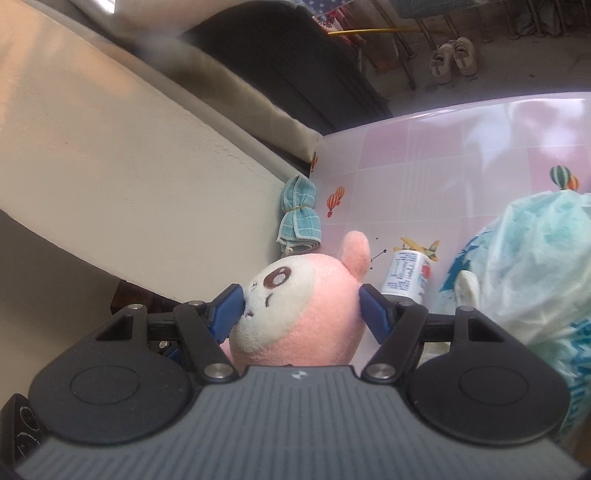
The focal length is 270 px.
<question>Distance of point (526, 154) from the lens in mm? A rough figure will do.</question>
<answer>298mm.</answer>
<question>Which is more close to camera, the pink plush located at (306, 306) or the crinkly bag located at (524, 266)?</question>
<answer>The pink plush.</answer>
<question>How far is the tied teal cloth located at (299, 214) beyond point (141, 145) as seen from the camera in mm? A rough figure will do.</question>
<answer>165mm.</answer>
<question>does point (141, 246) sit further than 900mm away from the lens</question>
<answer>No.</answer>
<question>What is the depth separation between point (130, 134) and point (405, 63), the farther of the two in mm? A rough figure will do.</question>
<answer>809mm.</answer>
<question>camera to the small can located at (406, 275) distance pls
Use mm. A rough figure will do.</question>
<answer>316mm.</answer>
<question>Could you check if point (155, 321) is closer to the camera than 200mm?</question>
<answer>Yes.</answer>
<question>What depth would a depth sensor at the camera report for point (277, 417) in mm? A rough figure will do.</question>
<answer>44mm.</answer>
